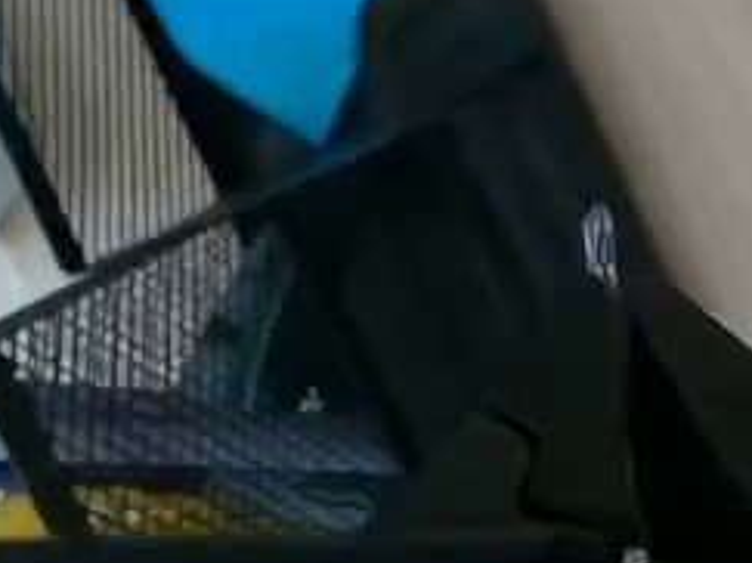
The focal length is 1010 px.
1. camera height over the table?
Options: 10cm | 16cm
16cm
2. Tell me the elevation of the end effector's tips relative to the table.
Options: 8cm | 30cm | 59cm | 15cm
8cm
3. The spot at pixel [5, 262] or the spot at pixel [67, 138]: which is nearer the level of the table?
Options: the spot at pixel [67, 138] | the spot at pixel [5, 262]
the spot at pixel [5, 262]
